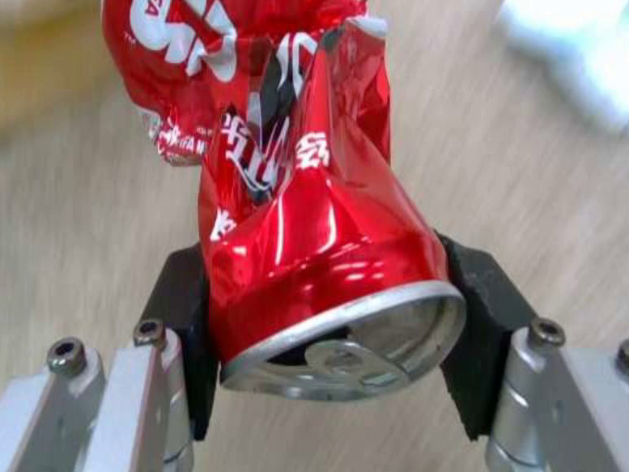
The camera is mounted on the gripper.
Is the surface at [95, 274] nearer than 8 cm to the camera or not? Answer: Nope.
Depth-wise, which is further back, the surface at [264, 55] or the surface at [26, 87]? Answer: Looks like the surface at [26, 87].
More than 10 cm between the camera and the surface at [498, 183]? Answer: Yep.
For this image, determine the depth of the surface at [497, 3]. Use centimetres. Roughly is fine. Answer: Roughly 28 cm.
How far does the surface at [123, 335] lie from the point of view of this shot? Use centimetres. Roughly is fine. Answer: Estimated at 19 cm.
What's the distance to the surface at [423, 408] from the camera position? Use centimetres. Roughly is fine. Answer: About 17 cm.
